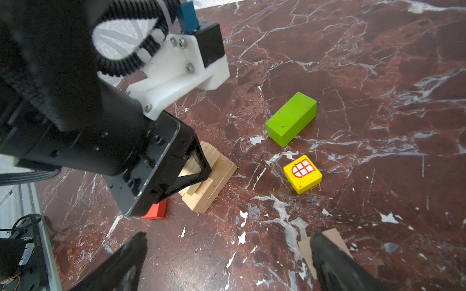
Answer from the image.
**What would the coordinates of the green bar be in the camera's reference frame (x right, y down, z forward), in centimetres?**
(8.4, -3.5, 20.5)

